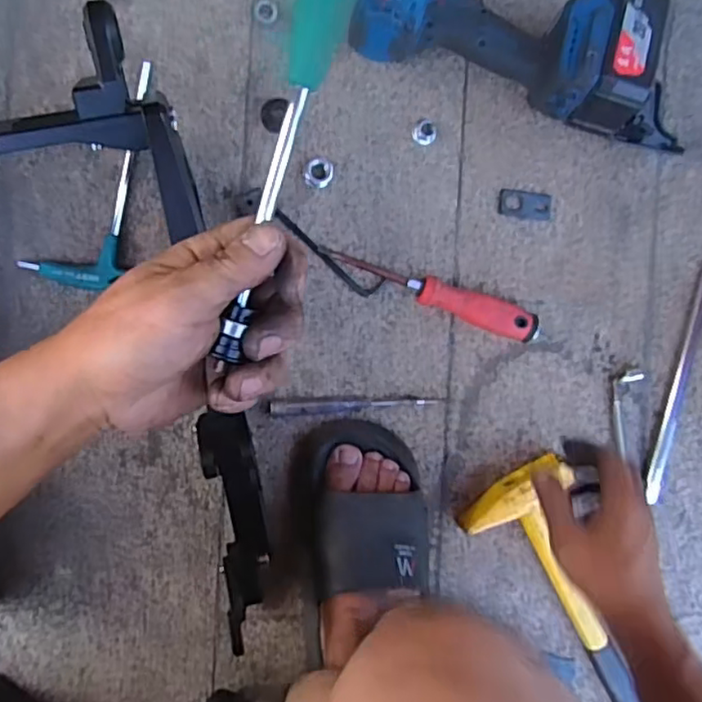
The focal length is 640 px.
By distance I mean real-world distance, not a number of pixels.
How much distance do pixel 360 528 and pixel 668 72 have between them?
20.56 inches

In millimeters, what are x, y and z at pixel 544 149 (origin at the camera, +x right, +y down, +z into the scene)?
(183, -192, 601)

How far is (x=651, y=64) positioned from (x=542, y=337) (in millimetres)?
249

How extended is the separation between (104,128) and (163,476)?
0.295 metres

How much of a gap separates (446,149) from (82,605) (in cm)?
51.8

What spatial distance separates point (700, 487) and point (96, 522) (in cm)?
57.5

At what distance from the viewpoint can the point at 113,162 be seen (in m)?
0.524

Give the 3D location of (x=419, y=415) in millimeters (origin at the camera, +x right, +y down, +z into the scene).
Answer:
(62, 59, 597)

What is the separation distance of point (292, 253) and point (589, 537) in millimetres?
315

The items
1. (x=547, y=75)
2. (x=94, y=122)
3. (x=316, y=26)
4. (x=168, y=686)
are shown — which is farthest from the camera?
(x=168, y=686)

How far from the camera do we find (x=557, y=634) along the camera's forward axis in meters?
0.641

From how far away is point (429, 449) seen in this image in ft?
1.978

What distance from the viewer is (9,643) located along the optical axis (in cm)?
54.3

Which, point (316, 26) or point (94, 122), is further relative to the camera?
point (94, 122)

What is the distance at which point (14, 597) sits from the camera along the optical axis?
0.540 metres

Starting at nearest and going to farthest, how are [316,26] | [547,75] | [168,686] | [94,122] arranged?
[316,26], [94,122], [547,75], [168,686]

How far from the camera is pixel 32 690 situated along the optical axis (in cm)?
54.9

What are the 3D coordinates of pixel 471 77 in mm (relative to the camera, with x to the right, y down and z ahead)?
(112, -255, 583)

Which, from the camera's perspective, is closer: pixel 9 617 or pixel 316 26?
pixel 316 26

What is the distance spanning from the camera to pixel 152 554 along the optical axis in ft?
1.840

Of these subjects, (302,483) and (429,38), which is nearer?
(429,38)

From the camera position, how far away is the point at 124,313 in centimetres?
26.4

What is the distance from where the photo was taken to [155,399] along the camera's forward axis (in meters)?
0.293
